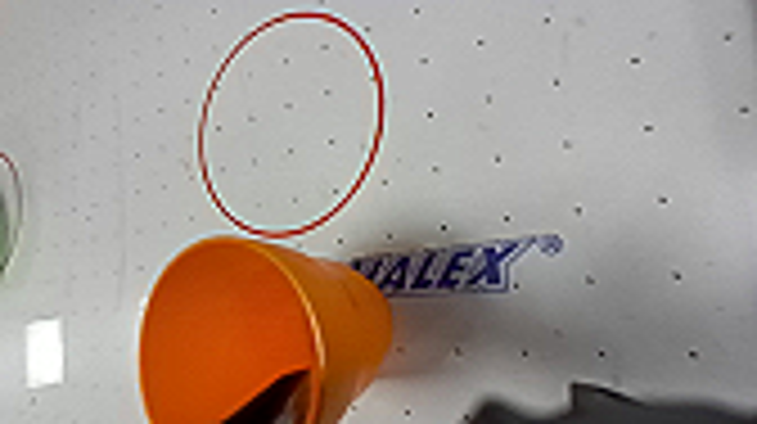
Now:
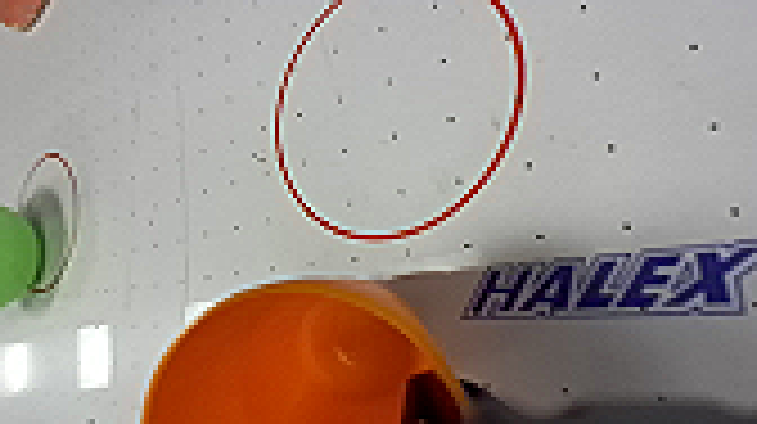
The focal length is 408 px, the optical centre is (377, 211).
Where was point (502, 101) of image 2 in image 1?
[368, 129]
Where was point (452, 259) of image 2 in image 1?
[330, 252]
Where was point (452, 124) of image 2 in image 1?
[332, 145]
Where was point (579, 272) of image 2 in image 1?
[413, 262]
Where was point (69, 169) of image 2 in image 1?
[11, 164]
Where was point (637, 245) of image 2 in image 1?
[449, 242]
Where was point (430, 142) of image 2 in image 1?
[317, 158]
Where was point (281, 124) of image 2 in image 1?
[204, 135]
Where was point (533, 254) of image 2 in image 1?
[384, 249]
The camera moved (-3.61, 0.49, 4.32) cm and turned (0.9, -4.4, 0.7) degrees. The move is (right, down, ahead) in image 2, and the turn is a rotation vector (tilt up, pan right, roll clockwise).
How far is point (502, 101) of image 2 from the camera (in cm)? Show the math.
Match in image 1: (368, 129)
Lens distortion: small
With the camera's turn undone = (368, 129) rotated by (-0.9, 4.4, -0.7) degrees = (398, 135)
Shift in x = 398 - 502 = -104 px
Pixels from centre = 398 - 377 = 21 px
Depth = (focal length * move right - pixels from centre * move ahead) / shift = (408 * (-3.61) - 21 * 4.32) / (-104) = (-1472.88 - 90.72) / (-104) = -1563.6 / (-104) = 15.0 cm
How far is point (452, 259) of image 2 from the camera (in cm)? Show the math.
Match in image 1: (330, 252)
Lens distortion: small
With the camera's turn undone = (330, 252) rotated by (-0.9, 4.4, -0.7) degrees = (362, 259)
Shift in x = 362 - 452 = -90 px
Pixels from centre = 362 - 377 = -15 px
Depth = (focal length * move right - pixels from centre * move ahead) / shift = (408 * (-3.61) - (-15) * 4.32) / (-90) = (-1472.88 - (-64.8)) / (-90) = -1408.08 / (-90) = 15.6 cm
